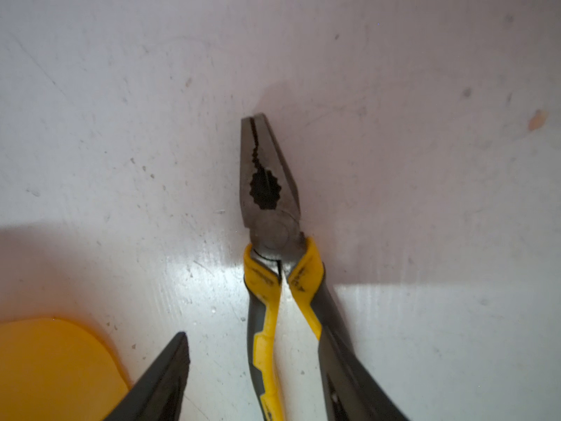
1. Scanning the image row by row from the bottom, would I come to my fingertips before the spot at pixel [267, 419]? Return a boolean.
False
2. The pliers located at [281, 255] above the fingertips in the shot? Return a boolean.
True
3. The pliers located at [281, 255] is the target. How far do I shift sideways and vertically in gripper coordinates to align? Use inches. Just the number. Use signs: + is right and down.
0.3, -1.2
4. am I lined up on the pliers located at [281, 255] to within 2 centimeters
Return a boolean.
False
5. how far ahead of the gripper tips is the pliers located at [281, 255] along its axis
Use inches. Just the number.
0.6
